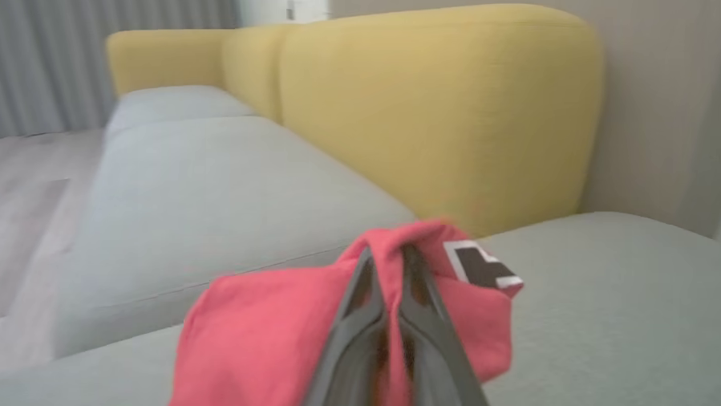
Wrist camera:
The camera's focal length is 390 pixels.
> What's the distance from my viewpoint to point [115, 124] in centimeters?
158.1
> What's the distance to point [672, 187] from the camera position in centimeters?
63.6
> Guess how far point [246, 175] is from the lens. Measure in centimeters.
80.9
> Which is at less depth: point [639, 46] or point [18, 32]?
point [639, 46]
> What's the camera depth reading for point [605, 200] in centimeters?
74.4
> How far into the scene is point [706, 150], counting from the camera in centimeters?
59.7
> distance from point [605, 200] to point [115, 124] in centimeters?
168.8
